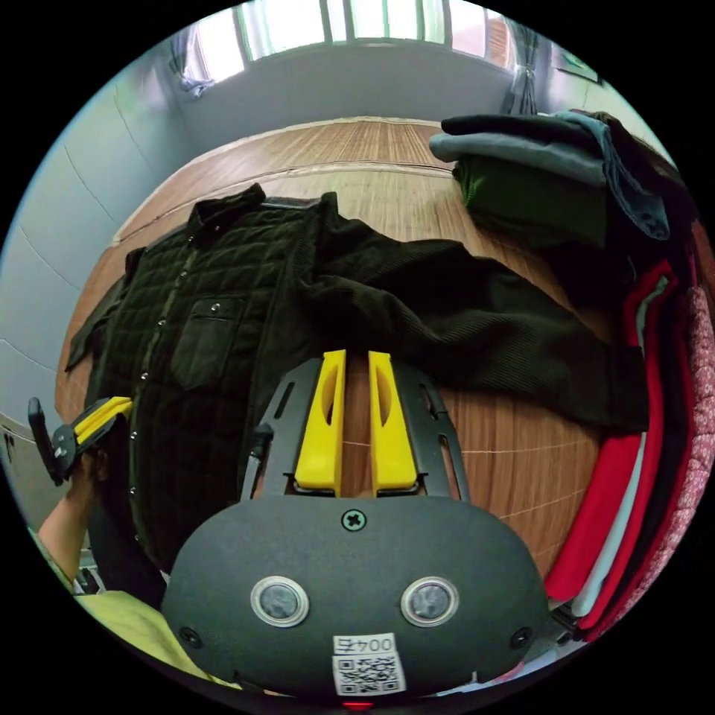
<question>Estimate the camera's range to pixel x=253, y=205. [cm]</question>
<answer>Approximately 28.7cm</answer>
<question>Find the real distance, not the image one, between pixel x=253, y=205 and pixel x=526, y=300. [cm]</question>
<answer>Approximately 47.1cm</answer>
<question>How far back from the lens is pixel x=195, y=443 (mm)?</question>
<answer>Approximately 181mm</answer>
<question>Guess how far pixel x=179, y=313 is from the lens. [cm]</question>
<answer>Approximately 23.7cm</answer>
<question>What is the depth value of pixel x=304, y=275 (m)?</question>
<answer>Approximately 0.215m</answer>
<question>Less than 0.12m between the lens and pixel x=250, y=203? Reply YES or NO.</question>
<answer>NO</answer>
